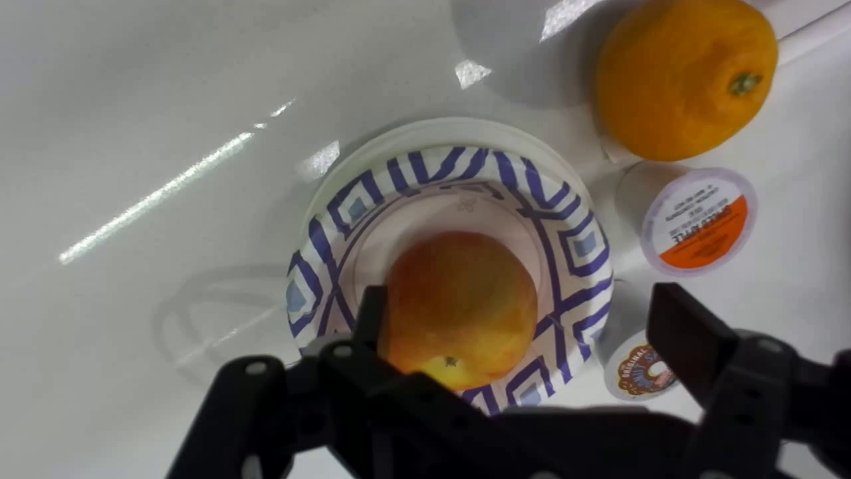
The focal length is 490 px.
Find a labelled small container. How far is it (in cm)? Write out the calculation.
Pixel: (687, 207)
Endpoints: (680, 275), (689, 168)
Size in the image = √((689 - 680)² + (275 - 168)²) = 107 px
Actual size ≈ 4.8 cm
Depth = focal length · actual size / size in the image = 490 · 4.8 / 107 = 22.0 cm
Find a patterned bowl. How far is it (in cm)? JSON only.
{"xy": [497, 185], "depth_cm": 20.7}
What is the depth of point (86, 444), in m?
0.291
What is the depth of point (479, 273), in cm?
20.7
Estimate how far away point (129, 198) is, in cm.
22.9
